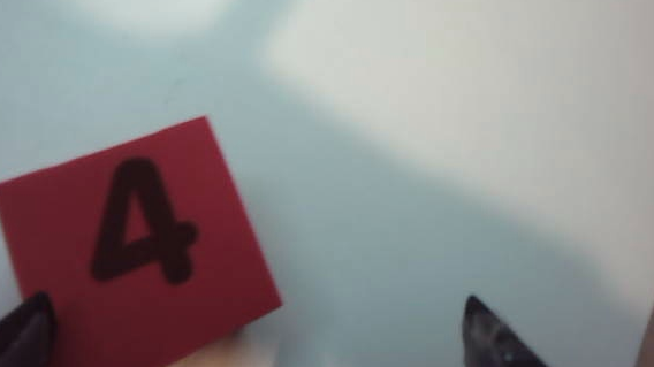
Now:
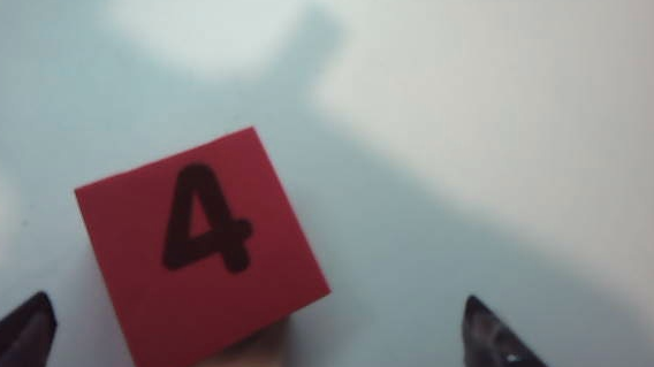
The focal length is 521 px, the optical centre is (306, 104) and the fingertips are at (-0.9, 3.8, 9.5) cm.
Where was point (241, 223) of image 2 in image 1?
[184, 227]
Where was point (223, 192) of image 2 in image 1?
[164, 190]
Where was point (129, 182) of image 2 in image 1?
[56, 179]
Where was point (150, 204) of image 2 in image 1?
[78, 205]
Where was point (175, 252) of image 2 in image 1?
[107, 261]
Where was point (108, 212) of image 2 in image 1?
[30, 214]
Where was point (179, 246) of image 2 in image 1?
[111, 255]
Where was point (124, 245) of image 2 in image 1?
[48, 253]
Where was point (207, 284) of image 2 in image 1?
[142, 298]
